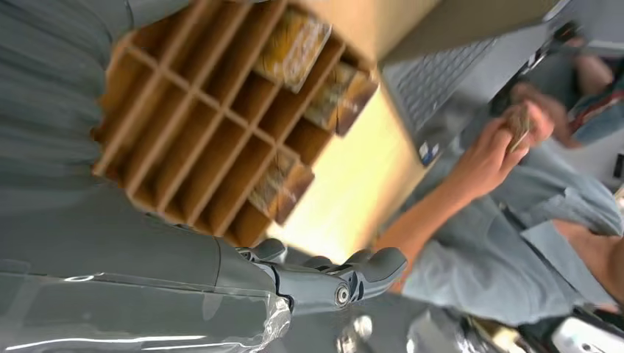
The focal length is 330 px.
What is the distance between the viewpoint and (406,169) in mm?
646
